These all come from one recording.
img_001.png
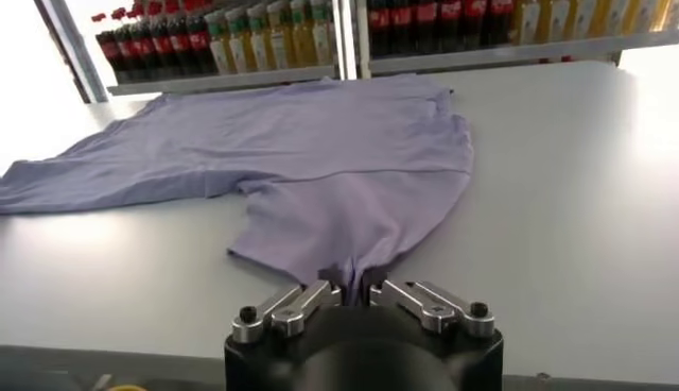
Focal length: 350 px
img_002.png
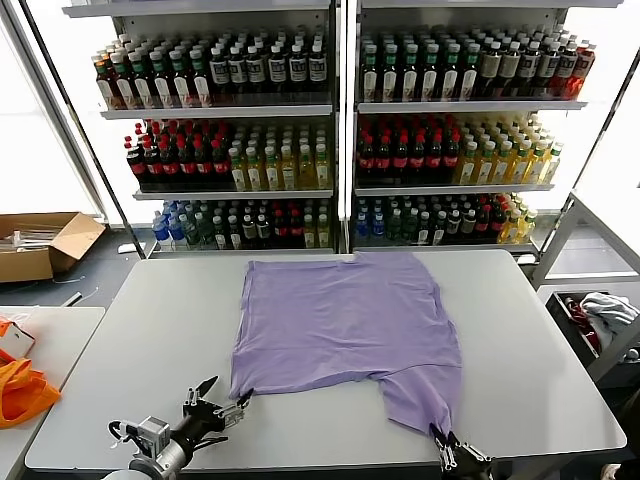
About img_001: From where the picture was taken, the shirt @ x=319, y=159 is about 401 mm away.
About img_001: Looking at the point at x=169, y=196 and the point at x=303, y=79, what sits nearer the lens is the point at x=169, y=196.
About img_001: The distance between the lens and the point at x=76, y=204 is 385 mm.
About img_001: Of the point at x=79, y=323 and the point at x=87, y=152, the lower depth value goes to the point at x=79, y=323.
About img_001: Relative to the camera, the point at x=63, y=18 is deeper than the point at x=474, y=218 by 1583 mm.
